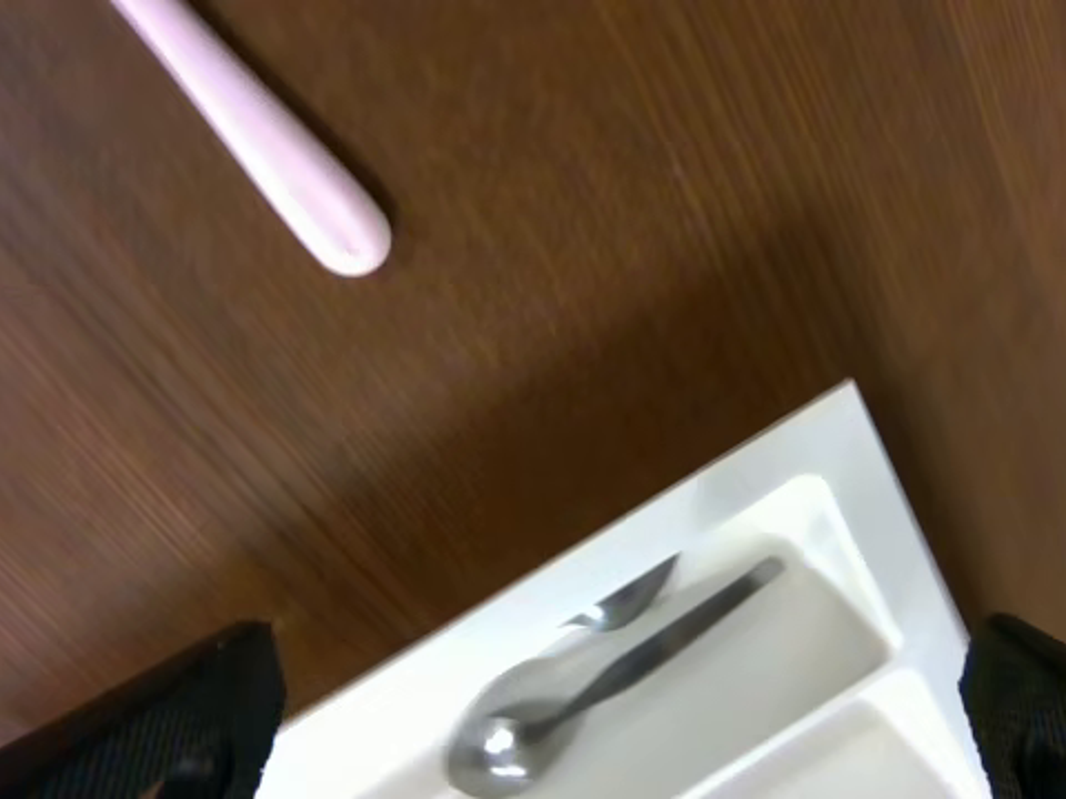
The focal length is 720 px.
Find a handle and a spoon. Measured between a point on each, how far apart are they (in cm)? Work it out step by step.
Handle: at (312, 191), depth ≈ 19.8 cm
Spoon: at (505, 746), depth ≈ 24.5 cm
Offset across the image ≈ 18.2 cm
Depth offset = 24.5 − 19.8 = 4.7 cm
Straight-line distance = √(offset across the image² + depth offset²) = √(18.2² + 4.7²) = 18.8 cm
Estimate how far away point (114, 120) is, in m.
0.18
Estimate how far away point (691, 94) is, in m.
0.22
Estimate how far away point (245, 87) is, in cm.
18.8
